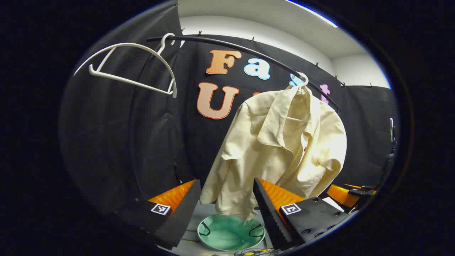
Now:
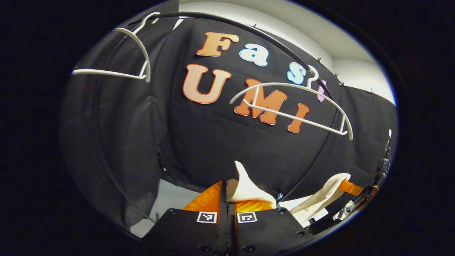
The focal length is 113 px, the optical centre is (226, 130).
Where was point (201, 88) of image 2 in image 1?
[213, 104]
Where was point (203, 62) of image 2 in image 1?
[212, 80]
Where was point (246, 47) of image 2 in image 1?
[249, 62]
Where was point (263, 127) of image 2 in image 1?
hidden
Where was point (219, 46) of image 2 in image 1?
[224, 63]
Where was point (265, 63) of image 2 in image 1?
[268, 76]
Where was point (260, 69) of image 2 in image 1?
[264, 83]
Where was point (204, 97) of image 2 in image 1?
[216, 113]
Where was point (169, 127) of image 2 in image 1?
[185, 141]
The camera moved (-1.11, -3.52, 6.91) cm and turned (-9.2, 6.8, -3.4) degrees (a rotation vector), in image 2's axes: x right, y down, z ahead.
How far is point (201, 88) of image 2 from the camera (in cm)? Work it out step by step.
In image 1: (213, 104)
Lens distortion: too large to triangulate
Estimated depth ≈ 71.0 cm
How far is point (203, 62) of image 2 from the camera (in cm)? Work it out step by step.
In image 1: (212, 80)
Lens distortion: too large to triangulate
Estimated depth ≈ 63.1 cm
